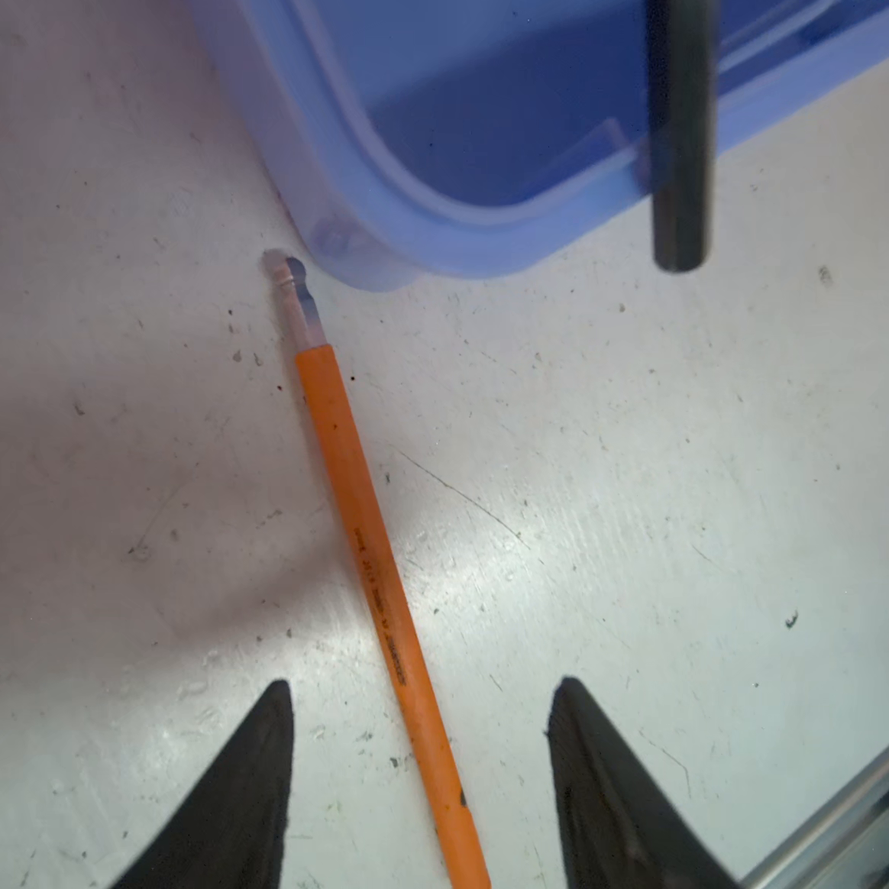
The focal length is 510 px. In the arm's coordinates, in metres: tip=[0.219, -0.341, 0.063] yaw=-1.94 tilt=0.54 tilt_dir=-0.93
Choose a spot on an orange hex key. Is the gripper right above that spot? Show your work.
Orange hex key: at (370, 544)
Going straight down, the gripper lands at: (355, 612)
Offset right in the picture ≈ 0.002 m
Offset up in the picture ≈ 0.020 m
Picture right, in the arm's axes = (cos(yaw), sin(yaw)) = (cos(-1.94), sin(-1.94)) = (-0.361, -0.933)
Picture up, in the arm's axes = (-sin(yaw), cos(yaw)) = (0.933, -0.361)
Move = offset right * picture right + offset up * picture up = 0.002 * (-0.361, -0.933) + 0.020 * (0.933, -0.361) = (0.018, -0.009) m
Goal = tip + move = (0.219, -0.341) + (0.018, -0.009) = (0.237, -0.350) m
Length of the move = sqrt(0.018^2 + (-0.009)^2) = 0.02012 m
Lined up (within 0.02 m)? 0.02012 >= 0.02, so no
